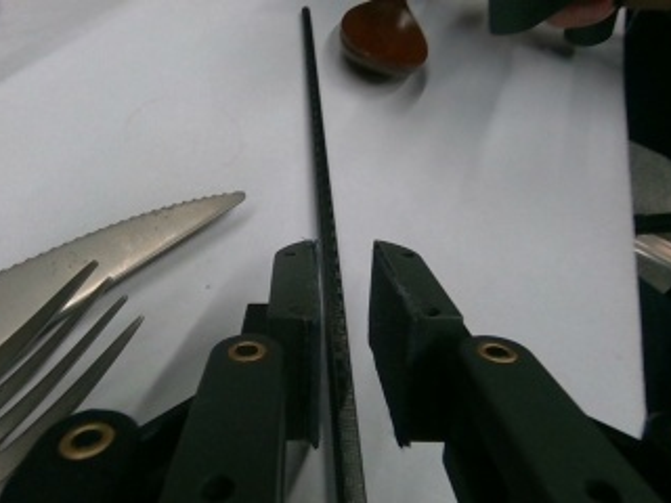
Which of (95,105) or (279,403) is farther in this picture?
(95,105)

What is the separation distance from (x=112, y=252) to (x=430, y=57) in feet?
0.583

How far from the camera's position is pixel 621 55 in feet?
0.921

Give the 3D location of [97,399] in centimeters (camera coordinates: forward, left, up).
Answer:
(10.1, 5.5, -3.4)

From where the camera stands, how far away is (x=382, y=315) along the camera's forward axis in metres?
0.092

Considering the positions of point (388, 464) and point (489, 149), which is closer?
point (388, 464)

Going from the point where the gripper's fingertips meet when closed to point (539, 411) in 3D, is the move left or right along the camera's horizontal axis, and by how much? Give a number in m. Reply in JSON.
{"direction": "right", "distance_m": 0.024}

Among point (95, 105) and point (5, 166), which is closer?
point (5, 166)

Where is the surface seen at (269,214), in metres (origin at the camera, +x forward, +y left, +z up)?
(0.145, 0.021, 0.012)

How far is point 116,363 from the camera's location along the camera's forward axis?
4.20 inches

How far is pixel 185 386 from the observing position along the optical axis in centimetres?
10.9

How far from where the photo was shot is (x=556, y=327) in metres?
0.150

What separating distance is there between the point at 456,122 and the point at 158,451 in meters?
0.178

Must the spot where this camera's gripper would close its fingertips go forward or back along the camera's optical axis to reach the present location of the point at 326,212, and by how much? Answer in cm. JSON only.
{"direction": "forward", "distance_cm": 3.5}

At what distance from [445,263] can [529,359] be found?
0.085m

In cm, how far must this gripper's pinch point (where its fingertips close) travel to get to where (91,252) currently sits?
6.6

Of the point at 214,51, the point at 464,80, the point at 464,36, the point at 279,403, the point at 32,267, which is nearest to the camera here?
the point at 279,403

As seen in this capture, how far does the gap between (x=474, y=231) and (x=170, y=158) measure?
0.354ft

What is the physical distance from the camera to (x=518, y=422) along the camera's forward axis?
57 mm

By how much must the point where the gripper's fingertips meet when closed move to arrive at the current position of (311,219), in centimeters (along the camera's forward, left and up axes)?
(3.5, 1.0, 1.8)

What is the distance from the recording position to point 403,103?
0.646ft

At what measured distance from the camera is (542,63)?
0.817ft

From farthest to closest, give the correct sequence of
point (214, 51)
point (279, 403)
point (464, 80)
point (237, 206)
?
point (464, 80) → point (214, 51) → point (237, 206) → point (279, 403)

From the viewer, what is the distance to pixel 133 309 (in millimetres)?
115

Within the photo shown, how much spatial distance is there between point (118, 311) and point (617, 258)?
0.174 metres

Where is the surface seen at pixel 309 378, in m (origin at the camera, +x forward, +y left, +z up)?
(0.079, 0.005, -0.022)

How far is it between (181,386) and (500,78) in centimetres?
20.7
